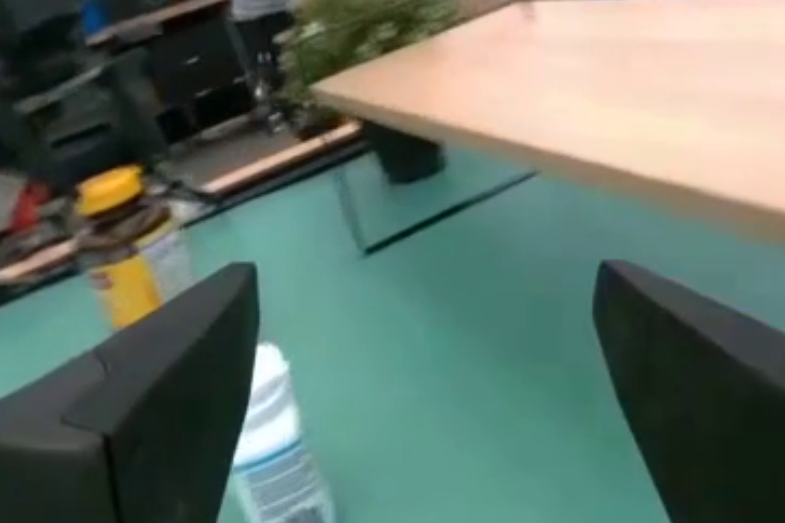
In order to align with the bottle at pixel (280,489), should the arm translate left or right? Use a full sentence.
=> The side of the gripper that the bottle at pixel (280,489) is on is the left.
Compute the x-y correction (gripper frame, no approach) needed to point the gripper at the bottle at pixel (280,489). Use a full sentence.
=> The alignment correction needed for the bottle at pixel (280,489) in gripper coordinates is 44 mm left and 176 mm down.
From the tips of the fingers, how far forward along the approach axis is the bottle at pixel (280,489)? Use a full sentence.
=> The bottle at pixel (280,489) lies ahead of the gripper tips, along the gripper axis, by 132 mm.
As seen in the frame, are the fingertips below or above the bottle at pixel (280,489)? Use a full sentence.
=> The fingertips appear above the bottle at pixel (280,489) in the frame.
